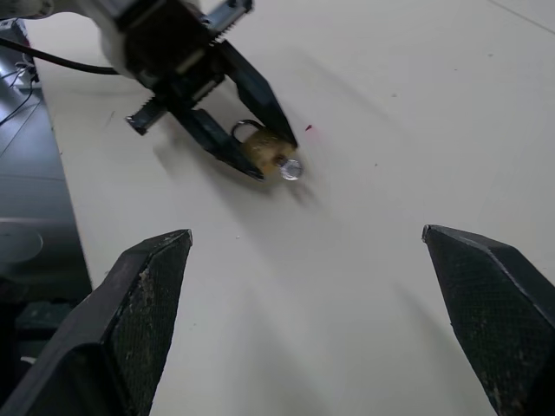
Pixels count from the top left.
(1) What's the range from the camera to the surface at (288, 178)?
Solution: approximately 20.9 cm
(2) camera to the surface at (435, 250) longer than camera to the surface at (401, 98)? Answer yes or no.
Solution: no
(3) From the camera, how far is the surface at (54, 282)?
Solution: approximately 35.0 cm
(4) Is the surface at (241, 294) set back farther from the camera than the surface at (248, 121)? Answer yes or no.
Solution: no
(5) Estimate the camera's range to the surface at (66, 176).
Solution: approximately 22.8 cm
